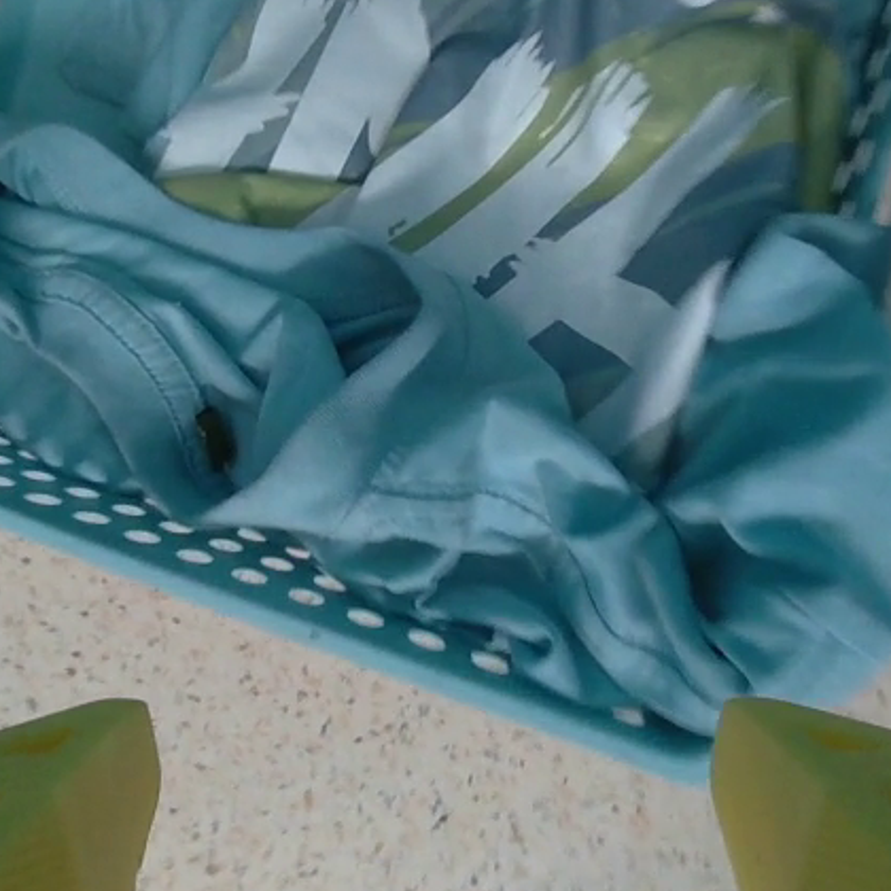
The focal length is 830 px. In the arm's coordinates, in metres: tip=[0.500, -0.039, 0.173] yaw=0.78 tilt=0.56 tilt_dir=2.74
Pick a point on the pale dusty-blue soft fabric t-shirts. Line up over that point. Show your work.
Pale dusty-blue soft fabric t-shirts: pixel (440, 338)
Where the gripper would land: (525, 614)
Offset right in the image ≈ -0.019 m
Offset up in the image ≈ 0.061 m
Image right, in the arm's axes = (cos(yaw), sin(yaw)) = (cos(0.78), sin(0.78)) = (0.711, 0.703)
Image up, in the arm's axes = (-sin(yaw), cos(yaw)) = (-0.703, 0.711)
Move = offset right · image right + offset up · image up = -0.019 · (0.711, 0.703) + 0.061 · (-0.703, 0.711) = (-0.056, 0.030) m
Target = tip + move = (0.500, -0.039) + (-0.056, 0.030) = (0.444, -0.009) m
Length of the move = √((-0.056)² + 0.030²) = 0.064 m
Lined up before moving (within 0.02 m)? 0.064 ≥ 0.02, so no
